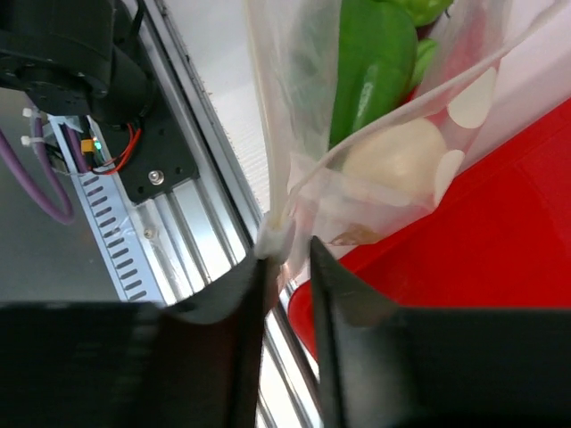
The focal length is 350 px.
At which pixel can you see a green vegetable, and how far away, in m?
[370, 63], 0.232 m

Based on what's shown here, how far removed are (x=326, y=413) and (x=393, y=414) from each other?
2.22 inches

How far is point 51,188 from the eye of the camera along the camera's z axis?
13.40 inches

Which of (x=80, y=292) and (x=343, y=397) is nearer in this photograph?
(x=343, y=397)

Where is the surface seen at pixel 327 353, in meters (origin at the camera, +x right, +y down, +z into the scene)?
(0.010, 0.037, 0.093)

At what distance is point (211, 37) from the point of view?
33.7 cm

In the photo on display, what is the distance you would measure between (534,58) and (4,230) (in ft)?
1.731

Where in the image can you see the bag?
(294,97)

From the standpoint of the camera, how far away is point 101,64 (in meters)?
0.226

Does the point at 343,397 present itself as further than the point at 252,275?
No

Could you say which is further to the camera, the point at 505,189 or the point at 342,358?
the point at 505,189

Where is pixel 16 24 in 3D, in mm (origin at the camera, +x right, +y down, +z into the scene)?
(-154, -108, 195)

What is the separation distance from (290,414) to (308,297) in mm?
139

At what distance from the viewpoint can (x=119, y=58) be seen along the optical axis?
277 millimetres

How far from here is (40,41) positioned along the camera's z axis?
20.0 cm

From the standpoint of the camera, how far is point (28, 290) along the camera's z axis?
337 millimetres

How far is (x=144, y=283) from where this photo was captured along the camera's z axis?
12.75 inches

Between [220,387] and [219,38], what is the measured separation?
0.345m

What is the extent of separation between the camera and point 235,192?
0.323 metres
